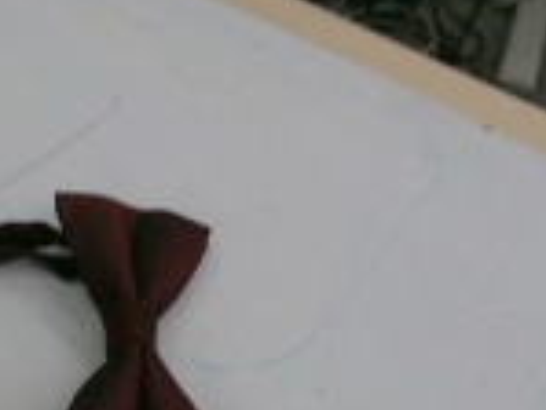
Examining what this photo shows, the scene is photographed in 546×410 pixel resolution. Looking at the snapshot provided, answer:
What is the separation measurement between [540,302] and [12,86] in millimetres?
236

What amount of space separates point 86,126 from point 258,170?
7.7 centimetres

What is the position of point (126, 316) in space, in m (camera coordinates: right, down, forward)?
(-0.046, 0.035, 0.247)

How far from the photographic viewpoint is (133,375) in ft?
0.75

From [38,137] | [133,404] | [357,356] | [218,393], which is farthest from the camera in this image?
[38,137]

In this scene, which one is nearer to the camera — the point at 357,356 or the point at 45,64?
the point at 357,356

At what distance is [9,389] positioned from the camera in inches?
9.38

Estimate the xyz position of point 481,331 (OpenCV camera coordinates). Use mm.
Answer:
(72, 45, 300)

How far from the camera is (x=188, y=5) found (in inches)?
16.91

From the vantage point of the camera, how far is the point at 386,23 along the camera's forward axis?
5.897 feet

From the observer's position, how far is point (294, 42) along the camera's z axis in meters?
0.42

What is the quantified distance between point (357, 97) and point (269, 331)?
0.505ft

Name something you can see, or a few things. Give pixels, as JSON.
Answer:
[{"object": "dark red bow tie", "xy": [126, 367]}]

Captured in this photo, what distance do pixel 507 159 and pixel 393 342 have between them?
130 millimetres

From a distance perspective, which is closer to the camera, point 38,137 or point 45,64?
point 38,137

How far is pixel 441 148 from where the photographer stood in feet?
1.24

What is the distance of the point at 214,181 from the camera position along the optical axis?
1.083 ft

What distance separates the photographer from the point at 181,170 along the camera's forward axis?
331mm
